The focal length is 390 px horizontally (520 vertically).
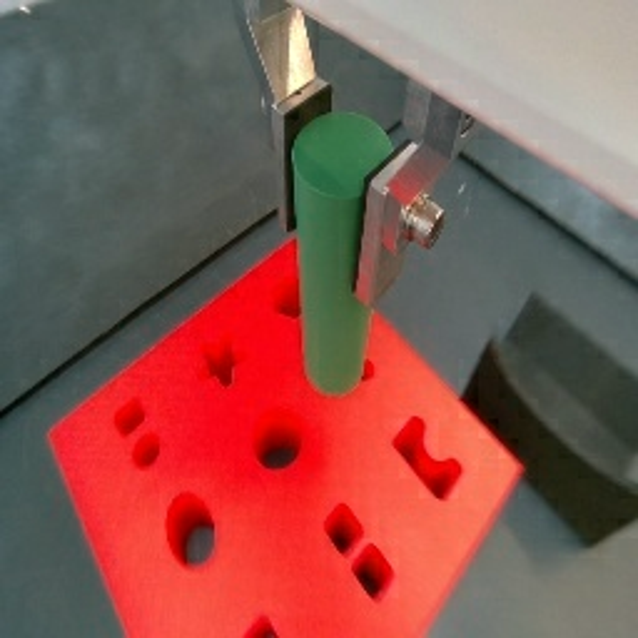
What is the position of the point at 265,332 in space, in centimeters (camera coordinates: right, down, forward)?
(-3.6, 0.6, 30.7)

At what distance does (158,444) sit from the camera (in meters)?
0.270

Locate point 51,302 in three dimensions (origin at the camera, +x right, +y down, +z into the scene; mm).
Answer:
(-227, -12, 337)

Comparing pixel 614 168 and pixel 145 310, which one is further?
pixel 145 310

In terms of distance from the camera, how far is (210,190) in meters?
0.406

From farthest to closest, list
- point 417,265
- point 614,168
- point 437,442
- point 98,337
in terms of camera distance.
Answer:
point 417,265 → point 98,337 → point 437,442 → point 614,168

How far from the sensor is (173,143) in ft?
1.259

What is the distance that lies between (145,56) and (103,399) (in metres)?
0.249

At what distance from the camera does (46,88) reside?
32.9cm

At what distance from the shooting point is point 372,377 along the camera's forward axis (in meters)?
0.290

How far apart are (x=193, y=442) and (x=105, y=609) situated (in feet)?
0.336

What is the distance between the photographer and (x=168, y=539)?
23.6 cm

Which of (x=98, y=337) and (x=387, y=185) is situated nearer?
(x=387, y=185)

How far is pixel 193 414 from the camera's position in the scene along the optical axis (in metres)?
0.273

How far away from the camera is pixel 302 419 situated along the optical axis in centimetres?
27.2

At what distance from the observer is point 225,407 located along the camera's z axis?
27.6cm

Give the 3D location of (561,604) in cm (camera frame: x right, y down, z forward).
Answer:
(17.2, 14.5, 26.5)

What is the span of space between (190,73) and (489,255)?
344 mm

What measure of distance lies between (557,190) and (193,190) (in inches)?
16.37

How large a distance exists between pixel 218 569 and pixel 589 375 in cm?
31.4

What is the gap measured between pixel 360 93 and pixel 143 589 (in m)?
0.470

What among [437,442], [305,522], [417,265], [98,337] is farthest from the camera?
[417,265]

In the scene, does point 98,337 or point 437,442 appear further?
point 98,337
